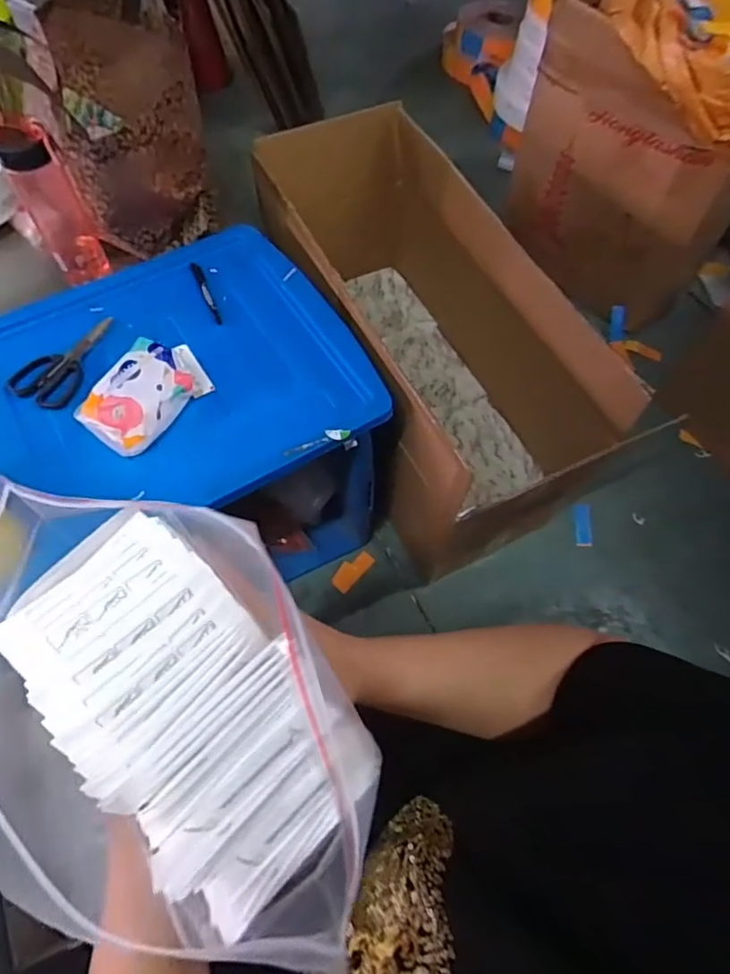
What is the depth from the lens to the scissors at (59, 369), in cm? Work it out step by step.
Opposite edges: (6, 386), (113, 321)
True size across the line of sight ≈ 17.2 cm
Size in pixels = √((113 − 6)² + (386 − 321)²) = 125 px
Focal length ≈ 540 px
Depth = focal length × true size ÷ size in pixels = 540 × 17.2 ÷ 125 = 74.3 cm
